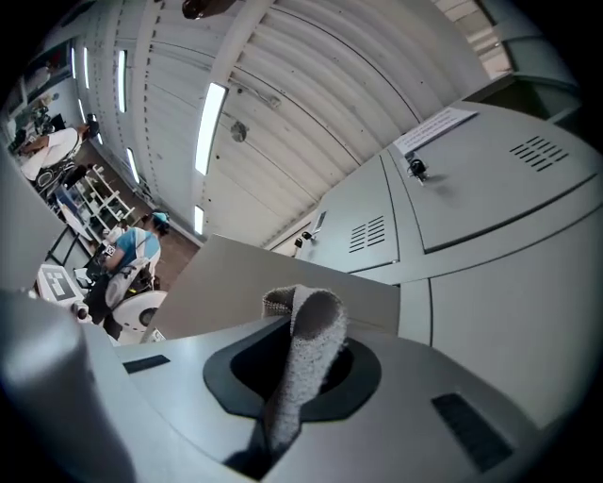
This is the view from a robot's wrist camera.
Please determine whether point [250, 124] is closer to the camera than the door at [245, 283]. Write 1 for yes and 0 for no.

0

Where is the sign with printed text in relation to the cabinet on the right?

On the cabinet's upper edge

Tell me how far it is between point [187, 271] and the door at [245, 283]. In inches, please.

3.0 inches

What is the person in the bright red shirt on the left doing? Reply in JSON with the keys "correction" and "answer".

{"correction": "The shirt is blue, not red", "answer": "The person appears to be sitting on a chair"}

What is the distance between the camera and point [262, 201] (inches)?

89.2 inches

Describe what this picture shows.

A wide fisheye view from a gripper shows a piece of grey fabric held up close, with pale metal cabinets on the right and a room with people under long ceiling lights on the left.

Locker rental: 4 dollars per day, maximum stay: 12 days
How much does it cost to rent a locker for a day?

Renting a locker costs 4 dollars per day.

